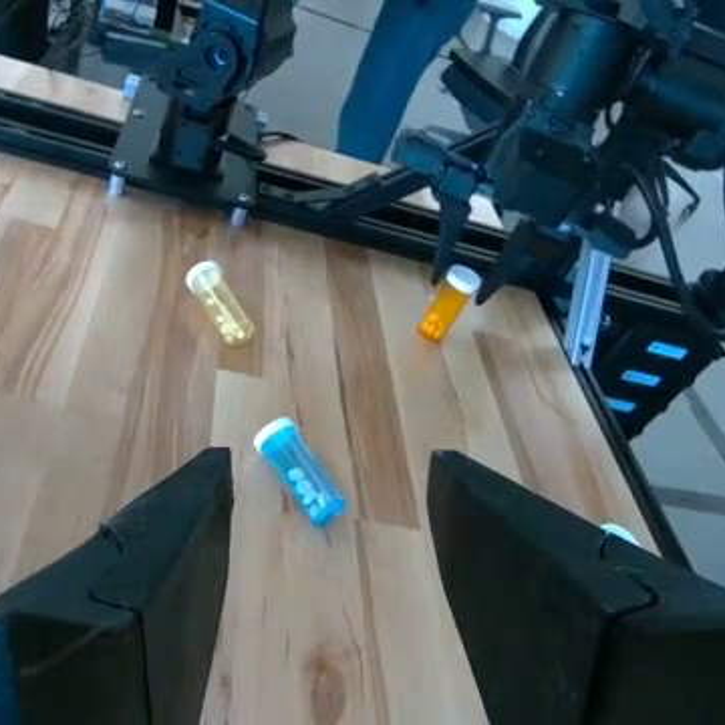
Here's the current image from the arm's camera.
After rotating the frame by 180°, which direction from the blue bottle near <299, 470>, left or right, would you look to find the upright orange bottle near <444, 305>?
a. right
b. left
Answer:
b. left
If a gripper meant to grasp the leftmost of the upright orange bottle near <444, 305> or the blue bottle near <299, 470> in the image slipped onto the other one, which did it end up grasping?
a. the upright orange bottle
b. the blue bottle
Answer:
a. the upright orange bottle
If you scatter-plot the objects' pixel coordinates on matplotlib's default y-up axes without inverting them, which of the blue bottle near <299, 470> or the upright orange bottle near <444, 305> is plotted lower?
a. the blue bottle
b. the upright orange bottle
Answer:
b. the upright orange bottle
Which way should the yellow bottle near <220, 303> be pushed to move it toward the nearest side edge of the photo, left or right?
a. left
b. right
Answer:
a. left
